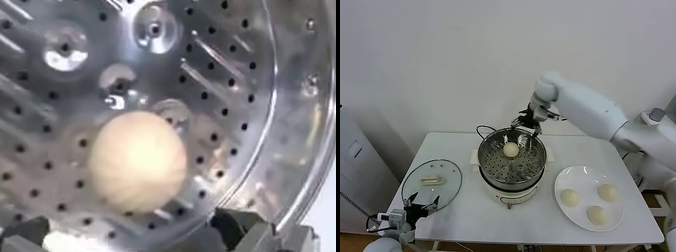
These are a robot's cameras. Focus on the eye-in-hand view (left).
The steamer at (20, 77) and pixel (247, 153) differ in depth, and the closer of them is the steamer at (20, 77).
Pixel (157, 144) sits 28.9 cm from the camera.
The estimated depth of pixel (51, 203) from the camera is 30.6 cm.
From the viewpoint of this photo, pixel (146, 157) is 28.5 cm away.
As the crow flies, pixel (45, 92) to the steamer at (20, 77) is 2.1 cm.
